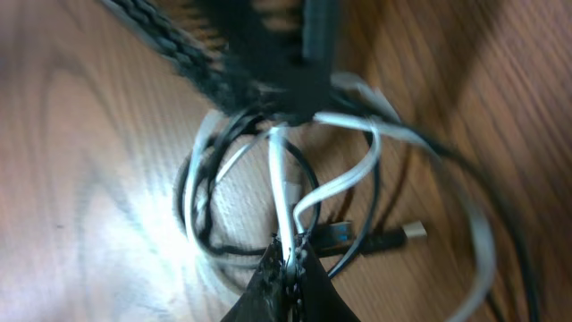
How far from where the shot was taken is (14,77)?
258mm

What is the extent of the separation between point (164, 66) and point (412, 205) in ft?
0.691

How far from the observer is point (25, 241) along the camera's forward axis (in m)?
0.236

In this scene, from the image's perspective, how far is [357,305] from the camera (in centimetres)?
18.5

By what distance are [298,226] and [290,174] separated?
3.5 cm

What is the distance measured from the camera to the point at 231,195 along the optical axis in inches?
8.20

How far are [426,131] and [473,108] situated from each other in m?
0.032

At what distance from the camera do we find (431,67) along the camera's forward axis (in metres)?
0.193

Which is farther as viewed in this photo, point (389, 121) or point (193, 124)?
point (193, 124)

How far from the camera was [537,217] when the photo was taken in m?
0.173

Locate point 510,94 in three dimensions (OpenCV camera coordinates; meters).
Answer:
(0.145, -0.042, 0.183)

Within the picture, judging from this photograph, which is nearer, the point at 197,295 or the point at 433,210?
the point at 433,210

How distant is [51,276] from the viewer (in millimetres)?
227

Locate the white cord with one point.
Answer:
(281, 182)

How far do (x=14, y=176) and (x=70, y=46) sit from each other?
0.122 metres

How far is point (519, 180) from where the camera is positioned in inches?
6.95

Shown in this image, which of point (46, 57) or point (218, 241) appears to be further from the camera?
point (46, 57)

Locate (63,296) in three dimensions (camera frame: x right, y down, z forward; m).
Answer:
(-0.171, 0.106, 0.223)

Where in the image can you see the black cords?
(208, 179)
